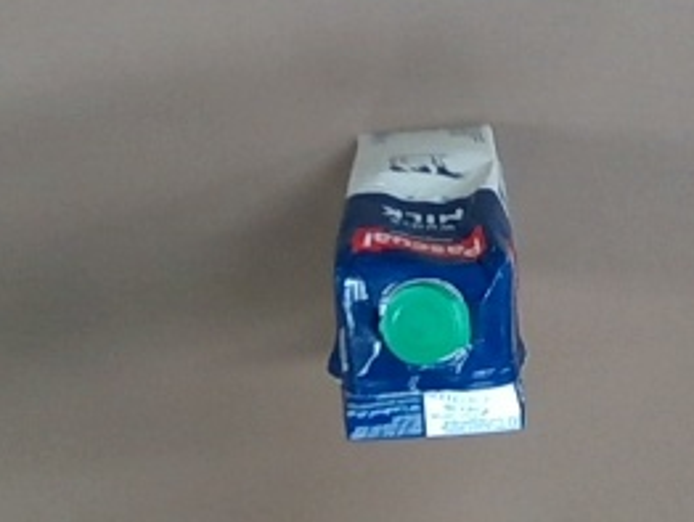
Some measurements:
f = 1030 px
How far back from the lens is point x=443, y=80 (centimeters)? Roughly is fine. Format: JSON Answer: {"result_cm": 56}
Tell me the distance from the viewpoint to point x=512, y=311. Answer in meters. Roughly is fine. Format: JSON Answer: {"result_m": 0.40}
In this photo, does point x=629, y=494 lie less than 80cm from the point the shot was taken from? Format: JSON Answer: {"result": true}
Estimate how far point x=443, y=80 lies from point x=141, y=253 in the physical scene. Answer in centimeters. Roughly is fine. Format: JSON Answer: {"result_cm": 20}
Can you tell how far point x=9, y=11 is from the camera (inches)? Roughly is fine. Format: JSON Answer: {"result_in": 22}
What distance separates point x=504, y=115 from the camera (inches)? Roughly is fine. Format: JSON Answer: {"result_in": 22}
